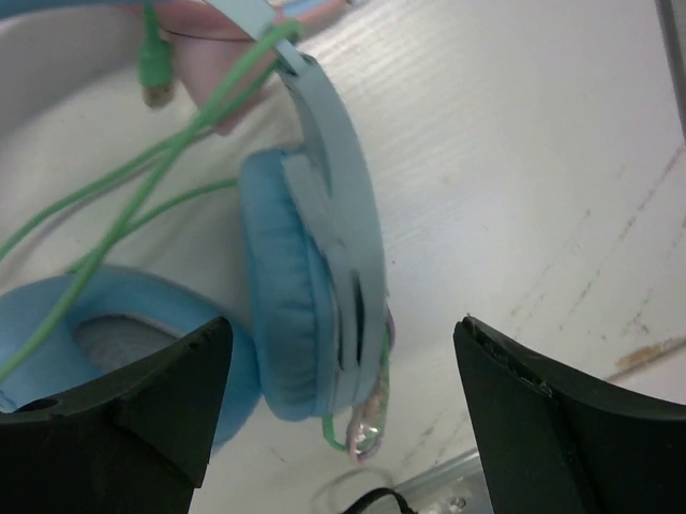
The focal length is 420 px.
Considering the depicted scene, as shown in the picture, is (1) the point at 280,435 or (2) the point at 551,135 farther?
(1) the point at 280,435

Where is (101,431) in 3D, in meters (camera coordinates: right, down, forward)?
(-0.041, 0.028, 0.069)

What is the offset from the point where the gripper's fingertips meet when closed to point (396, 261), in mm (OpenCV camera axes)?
(28, -22, 81)

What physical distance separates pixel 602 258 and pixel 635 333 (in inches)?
2.39

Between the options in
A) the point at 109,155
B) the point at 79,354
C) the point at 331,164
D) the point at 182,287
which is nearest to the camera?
the point at 331,164

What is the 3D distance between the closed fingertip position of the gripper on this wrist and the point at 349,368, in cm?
2.4

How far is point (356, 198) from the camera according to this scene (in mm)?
142

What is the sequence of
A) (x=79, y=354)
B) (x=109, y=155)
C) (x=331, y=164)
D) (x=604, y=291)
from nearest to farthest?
(x=331, y=164)
(x=79, y=354)
(x=109, y=155)
(x=604, y=291)

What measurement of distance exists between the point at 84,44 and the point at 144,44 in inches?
1.21

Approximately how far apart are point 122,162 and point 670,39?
0.272m

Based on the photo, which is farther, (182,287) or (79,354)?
(182,287)

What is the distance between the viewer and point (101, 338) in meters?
0.182

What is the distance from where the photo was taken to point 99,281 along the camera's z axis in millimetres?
188

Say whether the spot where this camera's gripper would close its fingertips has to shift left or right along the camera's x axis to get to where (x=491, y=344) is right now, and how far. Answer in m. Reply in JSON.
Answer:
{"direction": "right", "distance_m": 0.040}

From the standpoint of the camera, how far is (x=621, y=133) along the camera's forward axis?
8.59 inches

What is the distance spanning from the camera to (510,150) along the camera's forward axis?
215 millimetres

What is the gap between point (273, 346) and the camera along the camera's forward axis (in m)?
0.159

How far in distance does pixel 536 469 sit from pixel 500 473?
2.4 cm

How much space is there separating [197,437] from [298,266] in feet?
0.201

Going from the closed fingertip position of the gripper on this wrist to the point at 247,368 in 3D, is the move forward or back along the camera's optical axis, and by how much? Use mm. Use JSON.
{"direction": "forward", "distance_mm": 43}

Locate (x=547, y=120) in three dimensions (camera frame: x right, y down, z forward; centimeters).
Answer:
(10.1, -7.1, 21.2)

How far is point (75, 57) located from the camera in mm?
182

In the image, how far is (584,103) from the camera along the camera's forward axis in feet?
0.692

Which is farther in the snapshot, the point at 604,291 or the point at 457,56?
the point at 604,291

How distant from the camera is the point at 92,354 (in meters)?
0.177

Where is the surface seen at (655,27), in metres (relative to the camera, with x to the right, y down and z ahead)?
(0.149, -0.113, 0.202)

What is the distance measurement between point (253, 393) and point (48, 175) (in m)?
0.141
